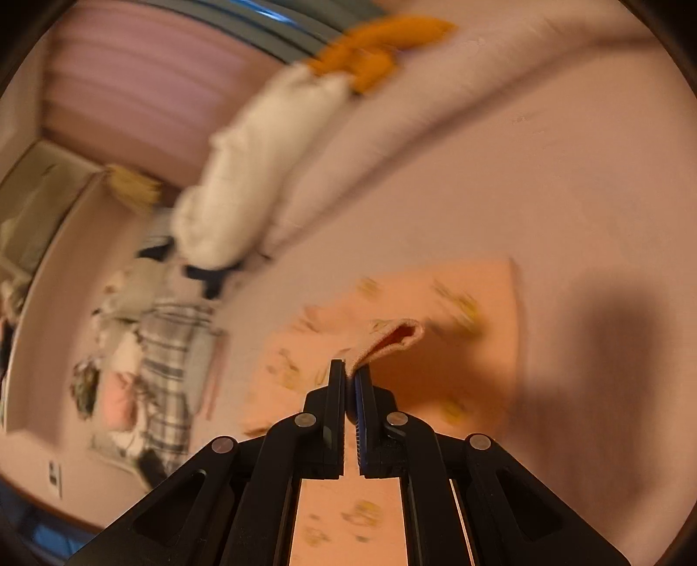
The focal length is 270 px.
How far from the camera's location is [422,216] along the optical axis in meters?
0.254

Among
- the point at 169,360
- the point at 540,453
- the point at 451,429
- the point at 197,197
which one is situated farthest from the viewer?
the point at 169,360

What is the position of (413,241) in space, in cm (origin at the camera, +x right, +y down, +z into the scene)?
(6.7, -5.4, 25.3)

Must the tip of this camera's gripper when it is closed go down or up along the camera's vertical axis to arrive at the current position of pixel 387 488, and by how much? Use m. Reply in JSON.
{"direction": "down", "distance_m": 0.113}

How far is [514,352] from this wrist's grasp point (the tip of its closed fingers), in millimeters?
105

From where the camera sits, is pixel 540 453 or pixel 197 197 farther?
pixel 197 197

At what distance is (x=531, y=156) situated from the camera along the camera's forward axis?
164mm

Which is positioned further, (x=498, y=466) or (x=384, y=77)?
(x=384, y=77)

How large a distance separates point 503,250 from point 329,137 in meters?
0.345

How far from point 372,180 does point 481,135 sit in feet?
0.589

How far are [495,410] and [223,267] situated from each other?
0.611m

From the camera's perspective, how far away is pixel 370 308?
0.844ft

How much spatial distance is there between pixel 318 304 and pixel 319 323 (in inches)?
1.91

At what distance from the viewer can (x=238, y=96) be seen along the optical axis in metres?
0.834

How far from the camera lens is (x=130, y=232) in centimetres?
116.5

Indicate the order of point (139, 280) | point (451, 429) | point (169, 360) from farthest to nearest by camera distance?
1. point (139, 280)
2. point (169, 360)
3. point (451, 429)

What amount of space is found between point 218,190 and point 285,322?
282 mm

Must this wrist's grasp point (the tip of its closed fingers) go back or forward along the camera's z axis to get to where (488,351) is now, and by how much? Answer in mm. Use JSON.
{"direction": "forward", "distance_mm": 23}

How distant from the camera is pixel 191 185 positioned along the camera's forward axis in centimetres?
121.1

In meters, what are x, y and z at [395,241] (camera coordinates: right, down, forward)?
(0.053, -0.058, 0.277)

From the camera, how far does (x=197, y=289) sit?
0.807 m

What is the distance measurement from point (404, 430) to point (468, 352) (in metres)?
0.113

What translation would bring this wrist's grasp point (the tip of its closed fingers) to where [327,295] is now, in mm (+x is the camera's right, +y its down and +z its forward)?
(-25, -36, 221)

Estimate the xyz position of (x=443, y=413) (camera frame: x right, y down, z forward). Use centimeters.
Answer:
(6.5, 7.8, 15.5)

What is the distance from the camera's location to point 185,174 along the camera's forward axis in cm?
114.8

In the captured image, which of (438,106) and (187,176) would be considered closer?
(438,106)

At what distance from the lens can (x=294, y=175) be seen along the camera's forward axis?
0.445m
